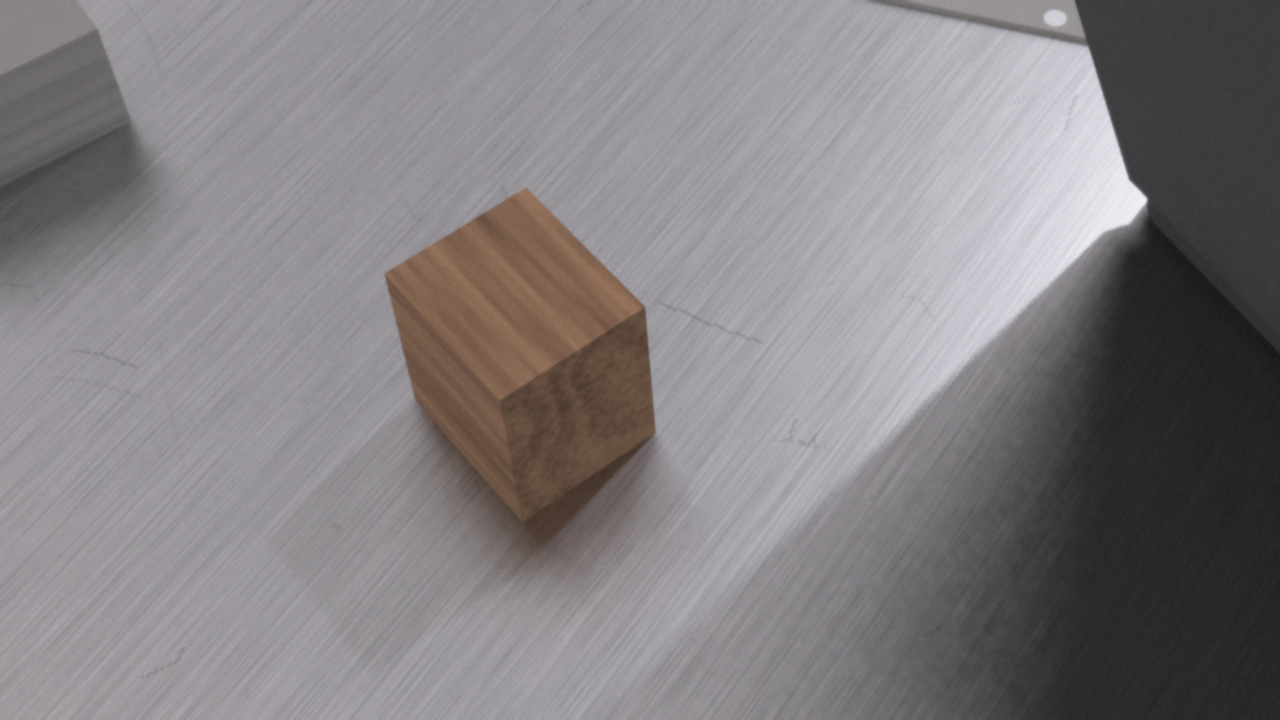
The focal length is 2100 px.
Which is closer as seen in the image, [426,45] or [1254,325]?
[1254,325]

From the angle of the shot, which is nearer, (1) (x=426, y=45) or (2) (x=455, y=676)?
(2) (x=455, y=676)

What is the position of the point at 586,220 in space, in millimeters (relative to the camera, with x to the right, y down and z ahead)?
(-11, -30, 448)

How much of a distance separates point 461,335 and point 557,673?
0.211ft

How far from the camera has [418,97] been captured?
47.2cm

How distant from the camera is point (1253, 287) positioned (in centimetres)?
40.3

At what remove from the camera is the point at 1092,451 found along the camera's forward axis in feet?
1.335

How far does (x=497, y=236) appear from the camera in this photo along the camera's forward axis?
393mm

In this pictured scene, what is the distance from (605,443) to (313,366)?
6.6 centimetres

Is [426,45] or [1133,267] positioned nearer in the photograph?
[1133,267]

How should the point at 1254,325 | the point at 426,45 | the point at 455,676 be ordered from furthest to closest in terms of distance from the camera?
the point at 426,45 > the point at 1254,325 > the point at 455,676

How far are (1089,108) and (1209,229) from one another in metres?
0.065

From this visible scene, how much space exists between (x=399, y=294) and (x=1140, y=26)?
0.141 metres

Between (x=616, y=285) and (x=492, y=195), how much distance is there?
77mm

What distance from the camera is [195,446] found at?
1.374ft

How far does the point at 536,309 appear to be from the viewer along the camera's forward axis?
38.3 cm

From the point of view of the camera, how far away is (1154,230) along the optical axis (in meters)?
0.438

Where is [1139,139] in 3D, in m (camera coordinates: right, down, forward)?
(0.096, -0.042, 0.404)

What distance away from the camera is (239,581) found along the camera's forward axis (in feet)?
1.312

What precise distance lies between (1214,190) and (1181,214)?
35mm

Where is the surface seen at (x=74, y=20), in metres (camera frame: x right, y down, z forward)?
(-0.121, -0.073, 0.450)

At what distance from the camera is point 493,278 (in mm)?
387

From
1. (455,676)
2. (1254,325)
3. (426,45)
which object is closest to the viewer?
(455,676)
